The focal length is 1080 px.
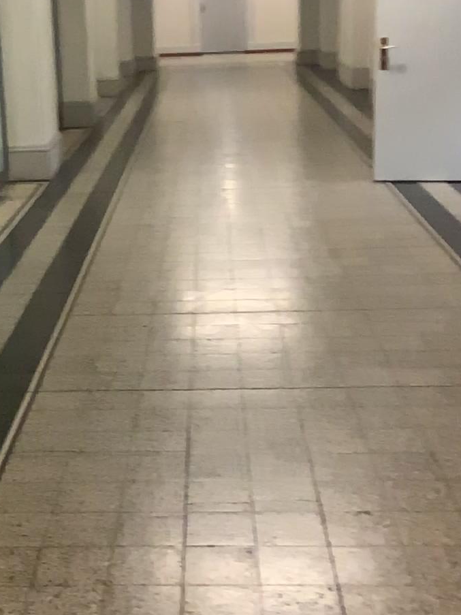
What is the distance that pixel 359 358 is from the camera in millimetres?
4468

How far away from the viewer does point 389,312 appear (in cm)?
502

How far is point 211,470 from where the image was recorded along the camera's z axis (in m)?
3.51

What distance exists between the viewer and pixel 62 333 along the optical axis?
4.83m

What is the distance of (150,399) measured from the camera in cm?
408

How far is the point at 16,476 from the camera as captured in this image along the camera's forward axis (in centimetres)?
347

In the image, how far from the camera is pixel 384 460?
3.56m

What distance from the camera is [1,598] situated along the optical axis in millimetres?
2790
